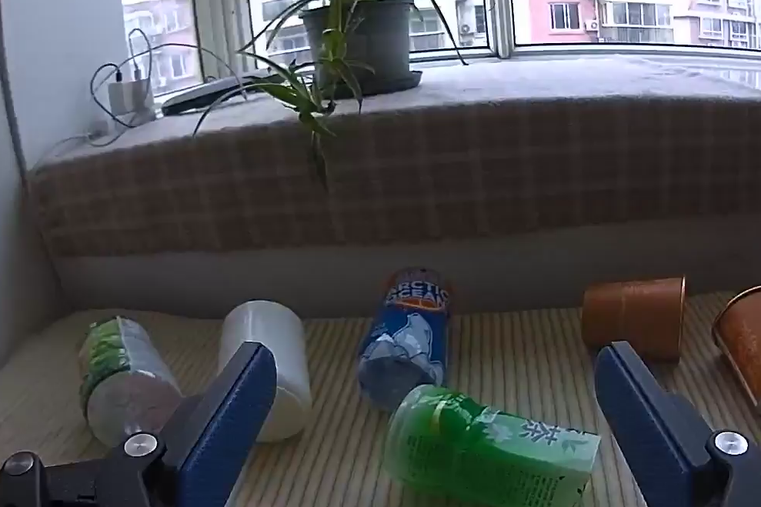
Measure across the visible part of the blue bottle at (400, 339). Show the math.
Real size ~ 5.7 cm
Endpoints: (365, 337), (446, 342)
Size in the image = sqrt((446 - 365)**2 + (342 - 337)**2) = 81 px
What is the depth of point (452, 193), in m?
0.44
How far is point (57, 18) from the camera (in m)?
0.48
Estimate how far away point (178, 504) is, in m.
0.06
